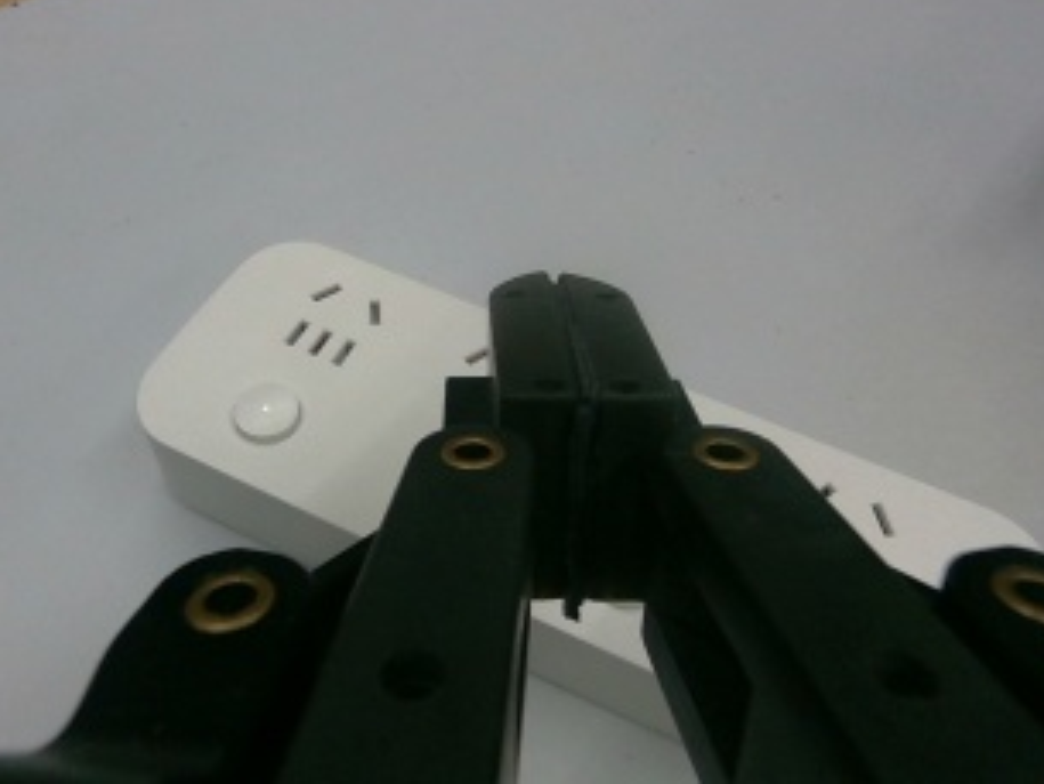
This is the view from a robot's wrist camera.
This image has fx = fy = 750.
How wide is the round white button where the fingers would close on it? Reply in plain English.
The round white button: about 15 millimetres.
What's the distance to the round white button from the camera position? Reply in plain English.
That's 166 millimetres.
